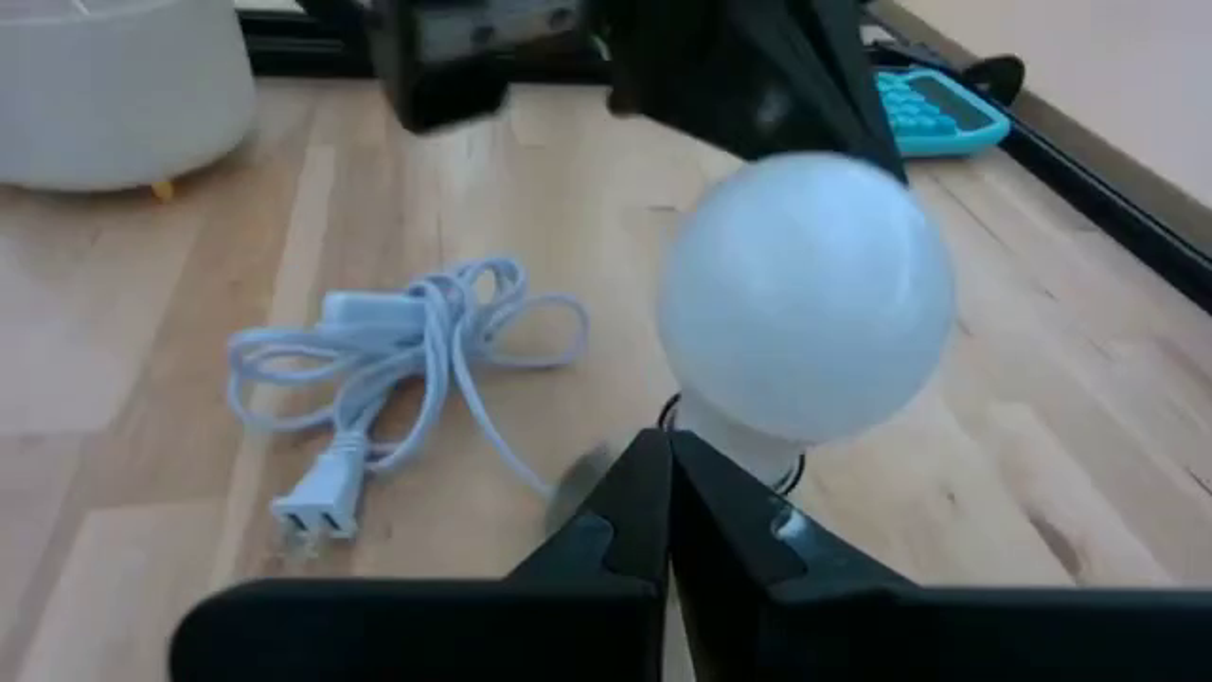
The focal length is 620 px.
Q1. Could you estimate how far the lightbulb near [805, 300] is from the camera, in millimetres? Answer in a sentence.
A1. The depth of the lightbulb near [805, 300] is 117 mm.

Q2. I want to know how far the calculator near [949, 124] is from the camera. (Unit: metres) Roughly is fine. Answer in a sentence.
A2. From the lens, the calculator near [949, 124] is about 0.47 m away.

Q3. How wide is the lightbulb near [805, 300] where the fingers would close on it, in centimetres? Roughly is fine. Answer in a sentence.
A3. In reality, the lightbulb near [805, 300] is 6 cm wide.

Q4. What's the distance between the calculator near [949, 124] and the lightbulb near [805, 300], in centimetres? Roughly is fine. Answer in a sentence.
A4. The segment joining the calculator near [949, 124] and the lightbulb near [805, 300] has a length of 45 cm.

